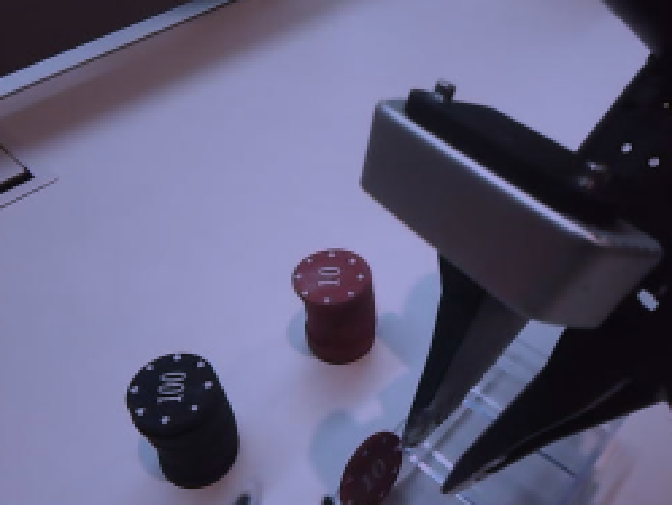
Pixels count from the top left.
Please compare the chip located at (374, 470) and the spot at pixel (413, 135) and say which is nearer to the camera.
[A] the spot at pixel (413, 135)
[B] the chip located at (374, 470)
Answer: A
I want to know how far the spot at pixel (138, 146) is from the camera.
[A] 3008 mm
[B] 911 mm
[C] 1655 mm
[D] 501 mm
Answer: D
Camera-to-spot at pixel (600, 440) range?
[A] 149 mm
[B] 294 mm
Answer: B
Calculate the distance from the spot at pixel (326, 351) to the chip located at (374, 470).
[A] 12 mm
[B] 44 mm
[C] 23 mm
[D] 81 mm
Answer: D
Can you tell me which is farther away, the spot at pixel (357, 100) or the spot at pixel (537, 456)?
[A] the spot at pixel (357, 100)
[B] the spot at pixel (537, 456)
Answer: A
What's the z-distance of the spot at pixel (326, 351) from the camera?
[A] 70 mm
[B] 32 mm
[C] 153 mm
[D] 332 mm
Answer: D
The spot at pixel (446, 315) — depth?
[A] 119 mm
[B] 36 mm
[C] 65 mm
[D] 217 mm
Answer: D
